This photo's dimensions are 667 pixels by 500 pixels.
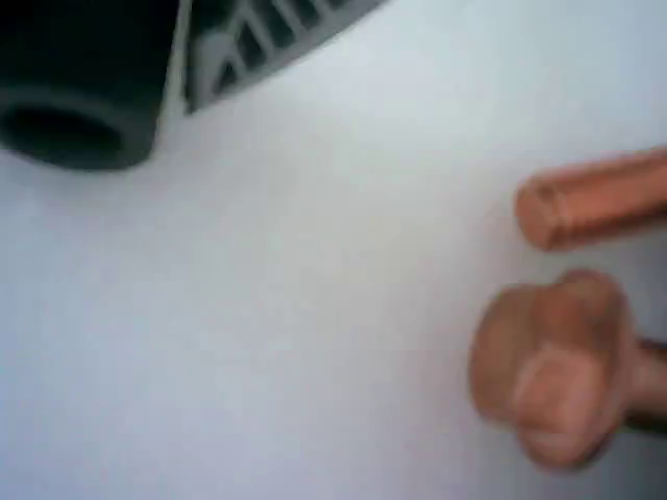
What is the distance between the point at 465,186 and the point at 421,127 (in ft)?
0.068

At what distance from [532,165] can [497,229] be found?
20 millimetres

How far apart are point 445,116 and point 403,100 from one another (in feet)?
0.040

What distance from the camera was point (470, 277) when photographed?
0.458ft

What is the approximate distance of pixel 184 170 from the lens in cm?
13.3

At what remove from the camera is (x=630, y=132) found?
129 millimetres

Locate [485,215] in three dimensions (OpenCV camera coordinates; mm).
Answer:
(40, -10, 135)

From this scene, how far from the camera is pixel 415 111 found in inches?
5.11

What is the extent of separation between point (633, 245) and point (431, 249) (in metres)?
0.058

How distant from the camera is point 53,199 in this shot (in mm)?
135

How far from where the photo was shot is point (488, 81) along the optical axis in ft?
0.421

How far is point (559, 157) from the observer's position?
13.1 cm

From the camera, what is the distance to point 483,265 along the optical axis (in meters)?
0.139

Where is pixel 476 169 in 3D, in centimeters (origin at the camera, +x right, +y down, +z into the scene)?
(3.7, -2.3, 13.2)
